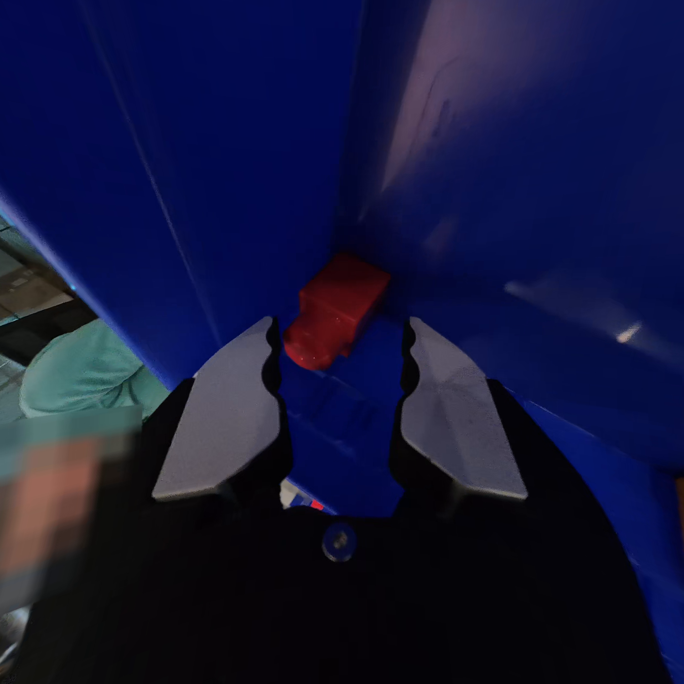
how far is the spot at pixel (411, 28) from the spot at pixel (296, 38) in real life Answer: 3.5 cm.
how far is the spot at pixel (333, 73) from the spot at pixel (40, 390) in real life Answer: 72.8 cm.
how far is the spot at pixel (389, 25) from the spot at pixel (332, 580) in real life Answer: 13.5 cm.
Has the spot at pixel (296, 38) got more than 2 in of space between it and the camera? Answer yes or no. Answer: Yes.
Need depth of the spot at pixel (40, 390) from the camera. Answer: 52.9 cm.
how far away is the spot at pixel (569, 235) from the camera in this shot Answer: 9.7 cm.
